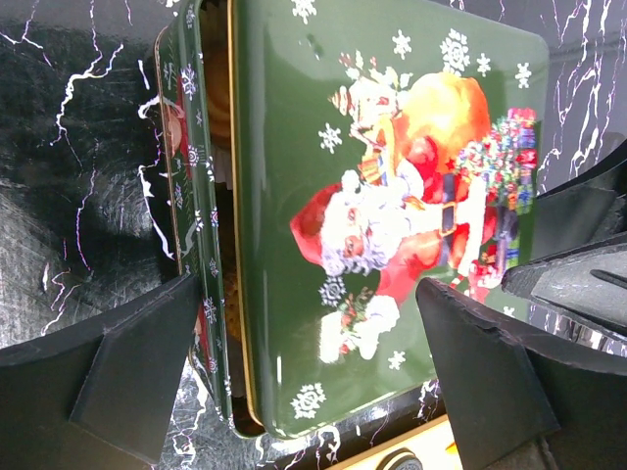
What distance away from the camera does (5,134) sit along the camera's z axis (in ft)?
0.451

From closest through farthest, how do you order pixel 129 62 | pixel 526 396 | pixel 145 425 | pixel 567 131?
pixel 526 396 < pixel 145 425 < pixel 129 62 < pixel 567 131

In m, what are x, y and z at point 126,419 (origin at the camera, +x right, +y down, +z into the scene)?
(-0.045, 0.044, 0.091)

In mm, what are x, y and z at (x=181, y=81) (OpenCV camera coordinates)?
(-45, -53, 129)

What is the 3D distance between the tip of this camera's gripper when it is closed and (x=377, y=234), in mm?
34

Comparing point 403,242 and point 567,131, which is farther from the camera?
point 567,131

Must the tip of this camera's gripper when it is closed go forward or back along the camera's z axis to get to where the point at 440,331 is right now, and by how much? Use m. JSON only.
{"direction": "back", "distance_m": 0.020}

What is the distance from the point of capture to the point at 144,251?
171 millimetres

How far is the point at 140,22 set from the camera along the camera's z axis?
15.4cm

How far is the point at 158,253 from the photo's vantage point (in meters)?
0.175

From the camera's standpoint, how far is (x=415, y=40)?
5.72 inches

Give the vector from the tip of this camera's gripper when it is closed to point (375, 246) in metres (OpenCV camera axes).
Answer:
(0.026, -0.016, 0.002)

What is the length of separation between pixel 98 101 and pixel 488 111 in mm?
167

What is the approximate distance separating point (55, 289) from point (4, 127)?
0.064m

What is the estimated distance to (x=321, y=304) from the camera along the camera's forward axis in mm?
141

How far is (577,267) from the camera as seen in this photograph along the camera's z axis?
164 mm

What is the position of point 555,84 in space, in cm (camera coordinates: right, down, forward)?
(20.9, -13.4, 32.8)

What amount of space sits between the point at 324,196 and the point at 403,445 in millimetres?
242

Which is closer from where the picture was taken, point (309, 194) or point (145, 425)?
point (145, 425)

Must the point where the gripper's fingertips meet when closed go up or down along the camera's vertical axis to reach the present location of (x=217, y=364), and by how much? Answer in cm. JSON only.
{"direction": "down", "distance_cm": 2.8}

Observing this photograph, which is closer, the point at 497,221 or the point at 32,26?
the point at 32,26

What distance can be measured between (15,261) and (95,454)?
0.103 metres

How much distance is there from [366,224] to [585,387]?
93 millimetres

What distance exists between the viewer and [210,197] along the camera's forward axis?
4.93 inches

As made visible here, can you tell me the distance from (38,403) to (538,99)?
232 millimetres

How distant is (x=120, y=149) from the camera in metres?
0.158

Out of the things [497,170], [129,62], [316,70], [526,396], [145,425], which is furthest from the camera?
[497,170]
